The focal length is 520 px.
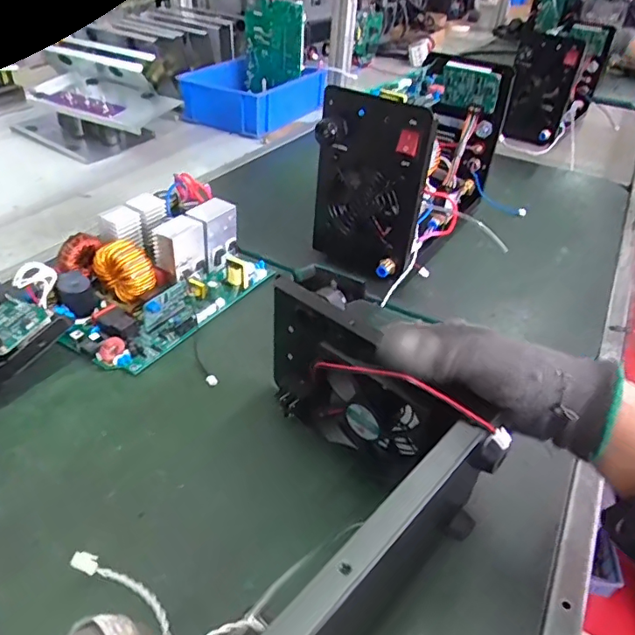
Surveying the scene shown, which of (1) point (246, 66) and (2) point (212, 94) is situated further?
(1) point (246, 66)

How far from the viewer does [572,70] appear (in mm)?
1010

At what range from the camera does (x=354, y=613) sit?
330mm

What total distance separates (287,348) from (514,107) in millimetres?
890

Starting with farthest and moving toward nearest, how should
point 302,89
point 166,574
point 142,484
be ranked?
point 302,89, point 142,484, point 166,574

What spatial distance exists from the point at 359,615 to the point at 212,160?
2.668 feet

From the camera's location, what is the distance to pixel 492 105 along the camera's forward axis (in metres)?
0.726

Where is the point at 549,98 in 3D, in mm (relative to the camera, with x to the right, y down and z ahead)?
(474, -447, 1069)

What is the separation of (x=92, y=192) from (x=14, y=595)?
61.7 cm

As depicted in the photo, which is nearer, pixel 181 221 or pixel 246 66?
pixel 181 221

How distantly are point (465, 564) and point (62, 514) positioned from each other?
0.966 feet

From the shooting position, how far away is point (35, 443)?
1.354 feet

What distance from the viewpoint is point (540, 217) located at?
800 millimetres

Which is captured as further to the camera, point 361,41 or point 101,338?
point 361,41

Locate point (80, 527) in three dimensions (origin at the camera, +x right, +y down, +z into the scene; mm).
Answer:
(-165, 146, 365)

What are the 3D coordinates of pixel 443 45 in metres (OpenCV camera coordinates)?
(0.512, -1.103, 2.122)

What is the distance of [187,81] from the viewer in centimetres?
103.1

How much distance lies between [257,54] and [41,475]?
3.289ft

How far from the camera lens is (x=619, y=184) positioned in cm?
90.8

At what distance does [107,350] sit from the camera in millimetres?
484

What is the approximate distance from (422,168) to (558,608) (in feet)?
1.288

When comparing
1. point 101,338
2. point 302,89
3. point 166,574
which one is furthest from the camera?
point 302,89

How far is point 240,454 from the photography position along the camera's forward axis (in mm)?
420
